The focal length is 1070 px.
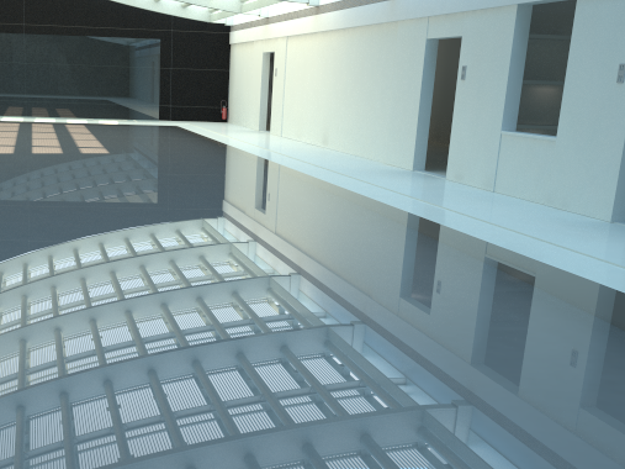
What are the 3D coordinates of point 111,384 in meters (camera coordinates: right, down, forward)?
(-1.05, 0.76, 5.62)

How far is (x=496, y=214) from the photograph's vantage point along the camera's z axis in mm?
14448

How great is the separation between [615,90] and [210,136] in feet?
60.9

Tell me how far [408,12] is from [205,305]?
14929 millimetres

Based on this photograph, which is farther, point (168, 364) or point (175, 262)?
point (175, 262)

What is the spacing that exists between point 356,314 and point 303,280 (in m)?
1.32

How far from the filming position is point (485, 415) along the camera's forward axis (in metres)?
5.48

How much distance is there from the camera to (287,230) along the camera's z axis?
40.2 feet

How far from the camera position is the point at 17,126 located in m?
33.0

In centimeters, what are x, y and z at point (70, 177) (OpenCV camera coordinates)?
(-382, -92, 1745)

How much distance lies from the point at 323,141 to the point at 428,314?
20.0 metres

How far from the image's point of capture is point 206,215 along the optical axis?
522 inches

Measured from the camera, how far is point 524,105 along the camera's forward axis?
19173 millimetres

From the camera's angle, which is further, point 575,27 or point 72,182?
point 72,182

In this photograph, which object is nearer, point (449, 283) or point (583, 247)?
point (449, 283)

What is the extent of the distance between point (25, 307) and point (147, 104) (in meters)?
32.3

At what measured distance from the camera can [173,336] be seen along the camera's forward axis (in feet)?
22.4

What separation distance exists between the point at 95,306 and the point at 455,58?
985 inches

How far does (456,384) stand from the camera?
6.05 meters

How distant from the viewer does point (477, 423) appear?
532cm

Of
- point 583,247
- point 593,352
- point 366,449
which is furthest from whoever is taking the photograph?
point 583,247

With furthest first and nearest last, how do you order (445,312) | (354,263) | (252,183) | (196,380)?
1. (252,183)
2. (354,263)
3. (445,312)
4. (196,380)

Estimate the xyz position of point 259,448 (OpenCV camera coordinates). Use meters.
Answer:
(-0.22, 0.93, 4.72)
